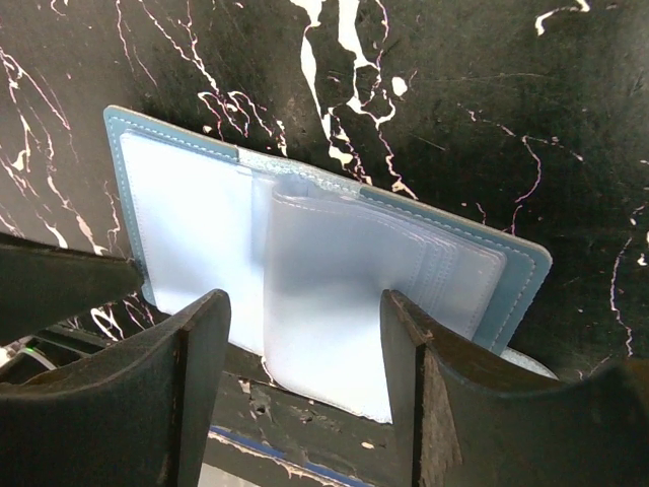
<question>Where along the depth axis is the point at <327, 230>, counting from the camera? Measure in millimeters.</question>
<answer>142mm</answer>
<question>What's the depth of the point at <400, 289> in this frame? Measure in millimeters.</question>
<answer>143mm</answer>
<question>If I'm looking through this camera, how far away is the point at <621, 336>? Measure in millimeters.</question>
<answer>124mm</answer>
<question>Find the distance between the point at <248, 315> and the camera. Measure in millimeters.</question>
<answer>189mm</answer>
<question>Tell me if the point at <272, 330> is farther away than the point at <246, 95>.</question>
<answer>yes</answer>
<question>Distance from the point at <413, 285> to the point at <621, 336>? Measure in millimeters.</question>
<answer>60mm</answer>
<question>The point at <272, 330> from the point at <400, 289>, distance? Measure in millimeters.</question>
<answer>62mm</answer>
